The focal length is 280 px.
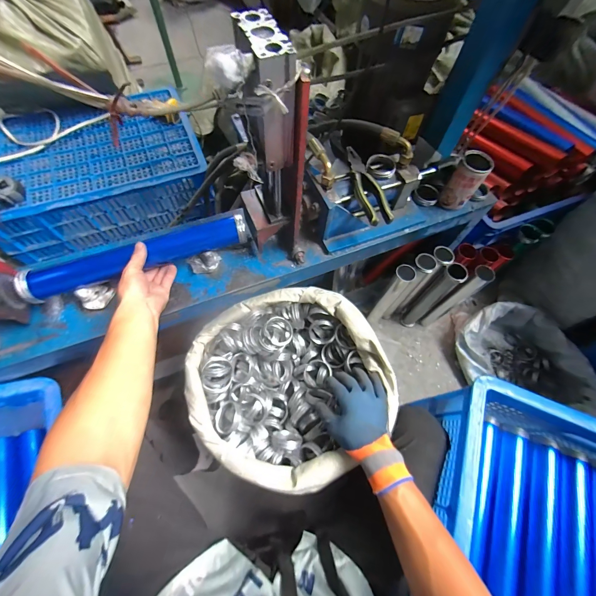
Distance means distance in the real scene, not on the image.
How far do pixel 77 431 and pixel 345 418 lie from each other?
1.138 ft

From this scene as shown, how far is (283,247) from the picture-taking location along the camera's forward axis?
58.0 cm

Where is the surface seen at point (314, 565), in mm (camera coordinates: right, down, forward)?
(25, 408, 423)

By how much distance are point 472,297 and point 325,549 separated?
980 mm

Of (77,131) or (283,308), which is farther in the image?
(77,131)

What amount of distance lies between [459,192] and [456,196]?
0.037ft

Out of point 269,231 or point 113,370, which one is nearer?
point 113,370

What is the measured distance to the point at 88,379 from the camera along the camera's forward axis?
0.328 m

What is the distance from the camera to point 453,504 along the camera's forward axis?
0.423 m

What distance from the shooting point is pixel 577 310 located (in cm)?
85.9

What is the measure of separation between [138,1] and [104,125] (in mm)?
1663

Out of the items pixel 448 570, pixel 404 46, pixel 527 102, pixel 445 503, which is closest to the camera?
pixel 448 570

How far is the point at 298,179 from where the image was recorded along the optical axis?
1.336 feet

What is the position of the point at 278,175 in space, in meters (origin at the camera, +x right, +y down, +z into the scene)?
(-0.030, -0.183, 0.415)

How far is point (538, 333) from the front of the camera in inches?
36.15

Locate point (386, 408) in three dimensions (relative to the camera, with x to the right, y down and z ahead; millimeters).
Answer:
(151, 188, 474)

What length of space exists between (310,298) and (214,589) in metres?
0.465

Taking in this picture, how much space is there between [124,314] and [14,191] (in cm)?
64.9

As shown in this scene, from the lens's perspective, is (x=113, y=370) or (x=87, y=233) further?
(x=87, y=233)

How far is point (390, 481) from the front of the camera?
0.385 metres

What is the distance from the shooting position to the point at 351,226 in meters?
0.588

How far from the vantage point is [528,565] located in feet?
1.563

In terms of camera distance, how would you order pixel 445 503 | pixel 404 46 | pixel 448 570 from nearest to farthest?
pixel 448 570, pixel 445 503, pixel 404 46
